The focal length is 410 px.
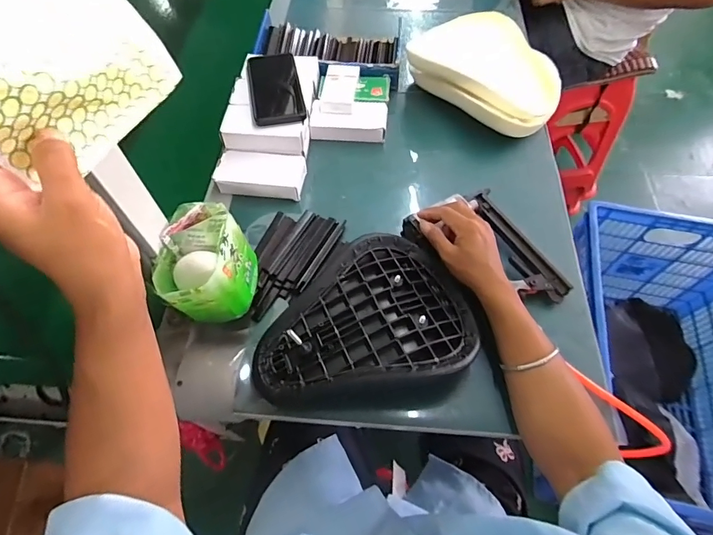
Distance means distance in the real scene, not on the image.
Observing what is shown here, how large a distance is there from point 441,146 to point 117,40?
0.584 m

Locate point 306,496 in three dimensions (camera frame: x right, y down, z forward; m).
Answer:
(-0.067, 0.304, 0.542)

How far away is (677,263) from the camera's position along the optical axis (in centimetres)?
114.8

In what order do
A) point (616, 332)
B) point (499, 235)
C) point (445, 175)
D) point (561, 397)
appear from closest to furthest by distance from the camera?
point (561, 397) → point (499, 235) → point (445, 175) → point (616, 332)

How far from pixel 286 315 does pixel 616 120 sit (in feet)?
3.980

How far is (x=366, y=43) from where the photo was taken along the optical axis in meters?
0.790

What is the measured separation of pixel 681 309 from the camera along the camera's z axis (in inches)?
52.44

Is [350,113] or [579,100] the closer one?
[350,113]

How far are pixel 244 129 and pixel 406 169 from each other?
333mm

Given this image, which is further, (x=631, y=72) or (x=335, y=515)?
(x=631, y=72)

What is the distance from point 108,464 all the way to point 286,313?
0.785 feet

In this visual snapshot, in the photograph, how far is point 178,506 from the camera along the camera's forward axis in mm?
343

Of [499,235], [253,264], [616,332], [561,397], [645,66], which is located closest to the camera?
[561,397]

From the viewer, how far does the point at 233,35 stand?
1078 mm

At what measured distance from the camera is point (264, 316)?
521 millimetres

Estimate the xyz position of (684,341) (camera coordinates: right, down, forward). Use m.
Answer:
(1.010, 0.226, 1.259)

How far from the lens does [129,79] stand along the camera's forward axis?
0.934 feet

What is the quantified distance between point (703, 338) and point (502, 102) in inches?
44.01

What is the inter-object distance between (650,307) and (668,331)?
0.285 ft

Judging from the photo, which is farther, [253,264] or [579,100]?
[579,100]

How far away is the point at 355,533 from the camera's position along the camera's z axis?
19.65 inches

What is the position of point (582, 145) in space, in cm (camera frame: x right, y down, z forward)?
(82.9, -44.8, 150.0)

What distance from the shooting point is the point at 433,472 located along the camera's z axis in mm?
600
